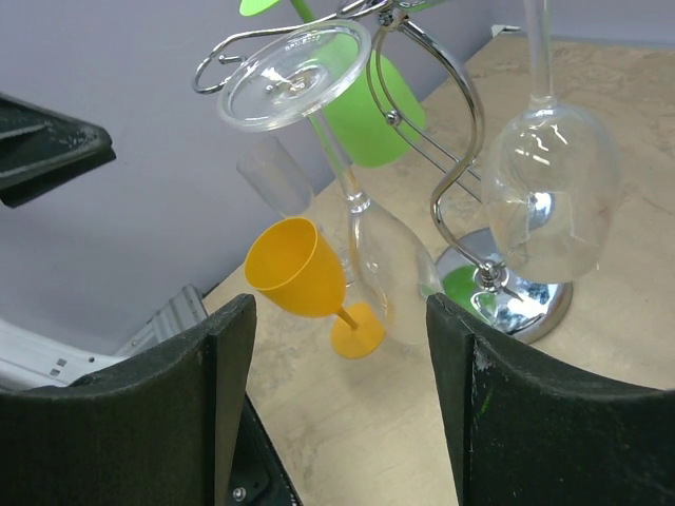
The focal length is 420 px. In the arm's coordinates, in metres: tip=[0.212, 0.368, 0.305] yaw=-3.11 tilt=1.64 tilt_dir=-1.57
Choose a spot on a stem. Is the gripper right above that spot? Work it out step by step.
Stem: pixel (542, 99)
Where the gripper would land: (506, 491)
Error right in the image: about 0.098 m
Error up in the image: about 0.097 m
Image right, in the arm's axes = (cos(yaw), sin(yaw)) = (cos(-3.11), sin(-3.11)) = (-1.000, -0.032)
Image up, in the arm's axes = (-sin(yaw), cos(yaw)) = (0.032, -1.000)
Move = error right * image right + error up * image up = 0.098 * (-1.000, -0.032) + 0.097 * (0.032, -1.000) = (-0.095, -0.100) m
New position = tip + move = (0.212, 0.368) + (-0.095, -0.100) = (0.117, 0.268) m
Length of the move = sqrt((-0.095)^2 + (-0.100)^2) = 0.138 m
Lined up (within 0.02 m)? 0.138 >= 0.02, so no
